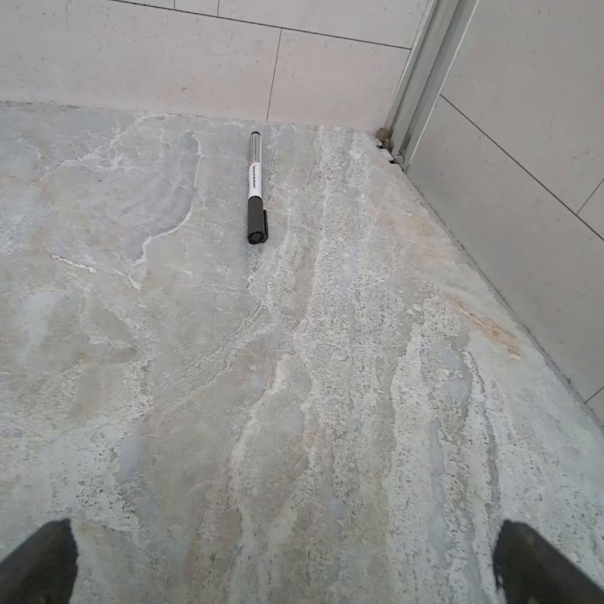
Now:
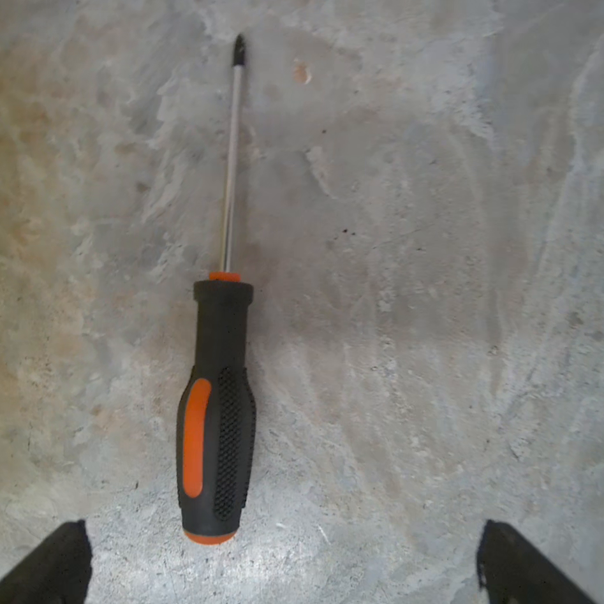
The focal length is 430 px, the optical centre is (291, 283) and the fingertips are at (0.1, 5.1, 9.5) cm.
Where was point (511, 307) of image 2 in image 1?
out of view
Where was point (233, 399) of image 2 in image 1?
out of view
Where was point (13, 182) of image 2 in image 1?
out of view
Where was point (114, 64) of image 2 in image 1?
out of view
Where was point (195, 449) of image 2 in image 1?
out of view
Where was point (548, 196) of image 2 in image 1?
[214, 595]
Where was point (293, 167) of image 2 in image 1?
out of view
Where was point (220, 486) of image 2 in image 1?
out of view
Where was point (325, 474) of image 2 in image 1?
out of view
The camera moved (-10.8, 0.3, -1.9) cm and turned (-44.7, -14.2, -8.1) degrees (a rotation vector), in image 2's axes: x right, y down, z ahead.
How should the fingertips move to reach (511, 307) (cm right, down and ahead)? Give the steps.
Same point in image 1: out of view, so can't triangulate
Depth ≈ 19.6 cm
Right of the camera = (x − centre x) × depth / focal length = (511 − 291) × 19.6 / 430 = 10.0 cm
Down from the camera = (y − centre y) × depth / focal length = (307 − 283) × 19.6 / 430 = 1.1 cm
From the fingertips = (right, down, depth) − fingertips = (10.0, 1.1, 19.6) − (0.1, 5.1, 9.5) = (9.9, -4.0, 10.1) cm
Between the fingers? no
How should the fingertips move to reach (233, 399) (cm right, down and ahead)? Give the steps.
Same point in image 1: out of view, so can't triangulate
Depth ≈ 16.4 cm
Right of the camera ≈ -2.2 cm
Down from the camera ≈ 4.1 cm
From the fingertips = (right, down, depth) − fingertips = (-2.2, 4.1, 16.4) − (0.1, 5.1, 9.5) = (-2.3, -1.0, 6.9) cm
Between the fingers? no
